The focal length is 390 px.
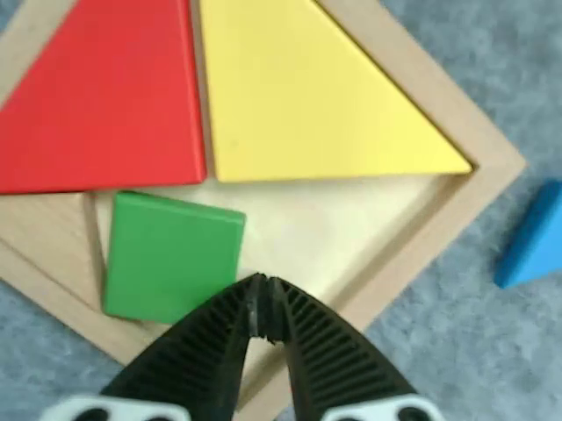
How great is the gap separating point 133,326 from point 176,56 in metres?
0.077

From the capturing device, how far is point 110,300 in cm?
11.3

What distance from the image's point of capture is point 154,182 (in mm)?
105

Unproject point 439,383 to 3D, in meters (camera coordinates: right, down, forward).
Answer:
(0.049, 0.058, 0.133)

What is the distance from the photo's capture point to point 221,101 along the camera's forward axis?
0.333 ft

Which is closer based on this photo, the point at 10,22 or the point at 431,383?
the point at 10,22

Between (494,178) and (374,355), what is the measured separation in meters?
0.060

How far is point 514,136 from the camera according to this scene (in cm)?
11.7

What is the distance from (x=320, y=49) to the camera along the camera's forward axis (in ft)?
0.329

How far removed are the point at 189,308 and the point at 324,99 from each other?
0.229 ft

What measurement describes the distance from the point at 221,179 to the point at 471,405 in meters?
0.114

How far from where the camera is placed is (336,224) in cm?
11.8

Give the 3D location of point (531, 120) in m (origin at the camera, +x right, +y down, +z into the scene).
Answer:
(0.070, -0.026, 0.116)

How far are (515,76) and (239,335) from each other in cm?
10.5

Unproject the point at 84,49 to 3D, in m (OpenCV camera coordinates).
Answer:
(-0.051, -0.040, 0.098)

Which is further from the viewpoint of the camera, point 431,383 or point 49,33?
point 431,383

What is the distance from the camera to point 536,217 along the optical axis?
116mm

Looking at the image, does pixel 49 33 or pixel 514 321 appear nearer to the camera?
pixel 49 33

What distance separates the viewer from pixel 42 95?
100 mm

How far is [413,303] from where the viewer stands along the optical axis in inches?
4.97
